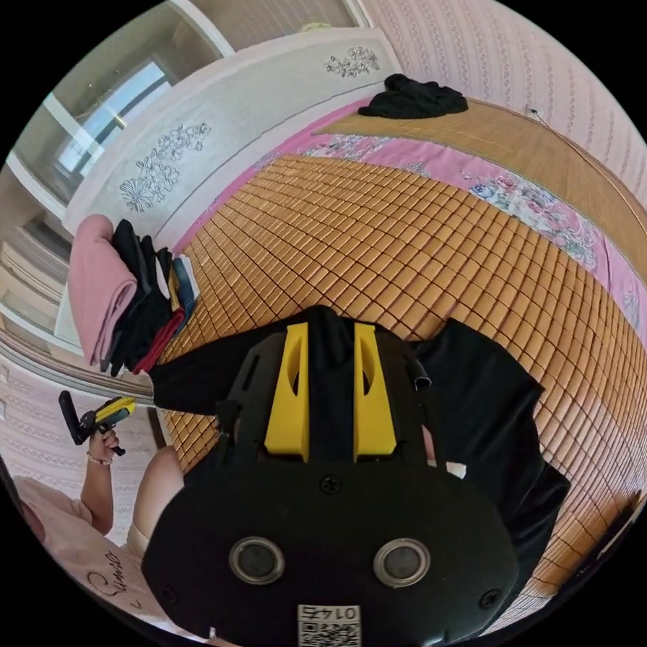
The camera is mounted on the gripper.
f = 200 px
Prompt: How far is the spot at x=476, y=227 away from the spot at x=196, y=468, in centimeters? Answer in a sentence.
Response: The real-world distance between the spot at x=476, y=227 and the spot at x=196, y=468 is approximately 63.8 centimeters.

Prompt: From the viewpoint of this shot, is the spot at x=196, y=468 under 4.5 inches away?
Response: no

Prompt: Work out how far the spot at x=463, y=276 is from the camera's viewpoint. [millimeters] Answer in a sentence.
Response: The spot at x=463, y=276 lies at roughly 231 millimeters from the camera.

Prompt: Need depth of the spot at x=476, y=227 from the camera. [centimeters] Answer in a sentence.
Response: The z-distance from the camera to the spot at x=476, y=227 is 25.0 centimeters.

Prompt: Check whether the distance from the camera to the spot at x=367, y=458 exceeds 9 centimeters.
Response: no

